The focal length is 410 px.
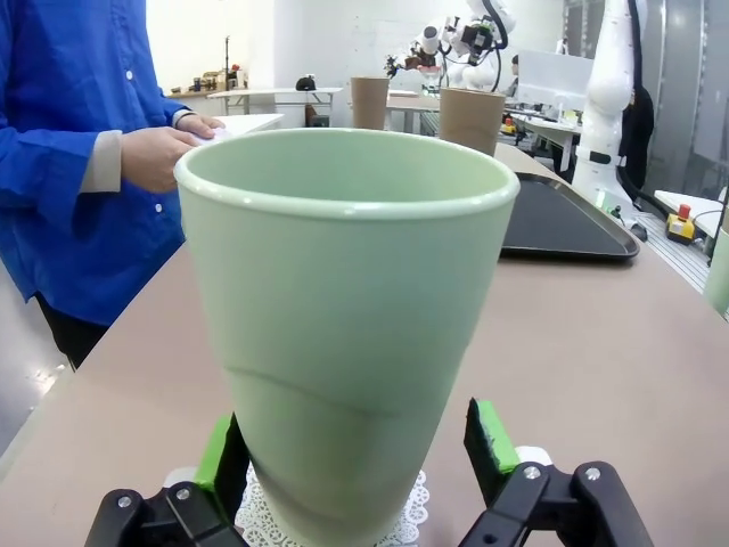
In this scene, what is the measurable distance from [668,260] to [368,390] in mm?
1001

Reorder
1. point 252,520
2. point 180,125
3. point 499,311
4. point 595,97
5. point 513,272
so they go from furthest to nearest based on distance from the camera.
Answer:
point 595,97, point 180,125, point 513,272, point 499,311, point 252,520

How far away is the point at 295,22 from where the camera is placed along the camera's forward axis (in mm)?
3917

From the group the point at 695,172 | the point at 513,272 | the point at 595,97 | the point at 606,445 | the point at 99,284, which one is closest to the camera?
the point at 606,445

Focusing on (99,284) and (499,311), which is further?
(99,284)

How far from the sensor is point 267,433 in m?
0.10

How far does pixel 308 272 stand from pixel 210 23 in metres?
4.88

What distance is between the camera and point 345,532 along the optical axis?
125 millimetres

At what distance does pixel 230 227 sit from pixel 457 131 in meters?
0.46

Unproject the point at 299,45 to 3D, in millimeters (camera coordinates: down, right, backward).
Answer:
(-2685, -663, -4125)

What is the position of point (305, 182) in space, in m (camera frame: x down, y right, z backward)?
(-0.031, -0.016, -0.125)

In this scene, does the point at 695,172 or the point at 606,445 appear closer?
the point at 606,445

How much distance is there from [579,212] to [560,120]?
81.26 inches

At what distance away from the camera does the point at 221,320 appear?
8.3 centimetres

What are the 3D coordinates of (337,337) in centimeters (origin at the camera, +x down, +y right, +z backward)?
(1.0, -0.4, -7.4)

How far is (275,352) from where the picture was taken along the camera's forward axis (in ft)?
0.26

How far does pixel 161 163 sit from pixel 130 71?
198 mm

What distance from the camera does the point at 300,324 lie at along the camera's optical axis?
2.87 inches

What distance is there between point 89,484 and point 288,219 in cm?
21.1

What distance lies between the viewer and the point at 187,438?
0.689 feet

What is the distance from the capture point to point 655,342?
292 mm

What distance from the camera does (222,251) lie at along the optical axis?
0.07m

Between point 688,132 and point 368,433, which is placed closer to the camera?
point 368,433
